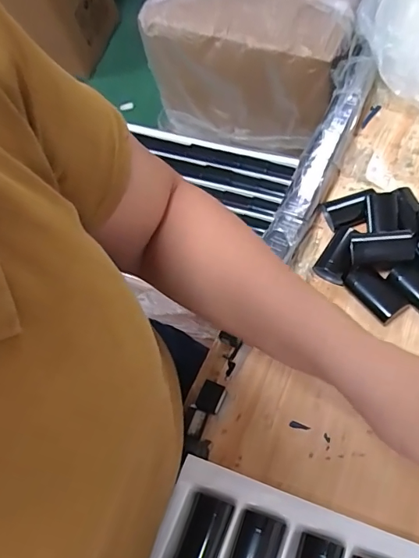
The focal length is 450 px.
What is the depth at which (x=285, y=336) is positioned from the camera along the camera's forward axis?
0.29 metres

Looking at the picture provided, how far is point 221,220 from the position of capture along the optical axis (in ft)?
1.17

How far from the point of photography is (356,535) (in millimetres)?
315

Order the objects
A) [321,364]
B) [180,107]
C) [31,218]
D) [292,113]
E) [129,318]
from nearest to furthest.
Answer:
[31,218], [129,318], [321,364], [292,113], [180,107]

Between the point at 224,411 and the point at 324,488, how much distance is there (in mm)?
110

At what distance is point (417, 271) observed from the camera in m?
0.42

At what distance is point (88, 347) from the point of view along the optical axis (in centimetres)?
20.8

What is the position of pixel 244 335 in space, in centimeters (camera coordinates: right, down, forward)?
(2.7, 4.3, 33.8)

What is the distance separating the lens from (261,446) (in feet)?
1.26

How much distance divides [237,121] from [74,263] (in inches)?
48.37

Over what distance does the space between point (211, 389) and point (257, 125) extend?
106.5cm

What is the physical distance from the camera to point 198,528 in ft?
1.13

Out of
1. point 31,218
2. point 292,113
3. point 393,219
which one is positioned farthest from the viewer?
point 292,113

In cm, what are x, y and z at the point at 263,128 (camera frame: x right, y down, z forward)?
(15.7, -41.6, 131.7)

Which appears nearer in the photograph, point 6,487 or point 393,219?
point 6,487

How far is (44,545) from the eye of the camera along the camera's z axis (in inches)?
7.32

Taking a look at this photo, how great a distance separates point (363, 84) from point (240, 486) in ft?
1.57

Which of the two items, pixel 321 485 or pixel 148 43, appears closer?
pixel 321 485

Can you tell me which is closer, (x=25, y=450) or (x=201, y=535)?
(x=25, y=450)

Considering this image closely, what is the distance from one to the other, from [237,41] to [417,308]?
0.98 meters

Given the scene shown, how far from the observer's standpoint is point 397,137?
0.53 meters

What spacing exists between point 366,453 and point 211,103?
1.19 m

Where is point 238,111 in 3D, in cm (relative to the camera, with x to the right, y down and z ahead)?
(8.8, -46.2, 132.7)
